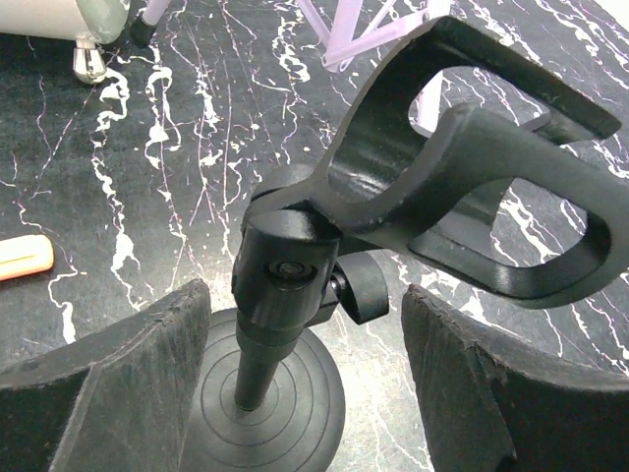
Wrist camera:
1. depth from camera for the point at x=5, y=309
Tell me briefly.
24.4 centimetres from the camera.
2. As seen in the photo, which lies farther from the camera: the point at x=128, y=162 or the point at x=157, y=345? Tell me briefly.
The point at x=128, y=162 is further.
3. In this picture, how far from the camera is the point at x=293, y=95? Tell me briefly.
It's about 39.8 centimetres away.
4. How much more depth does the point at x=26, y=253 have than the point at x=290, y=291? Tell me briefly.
The point at x=26, y=253 sits 15.0 centimetres further back.
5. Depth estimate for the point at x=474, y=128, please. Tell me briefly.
About 5.4 centimetres from the camera.
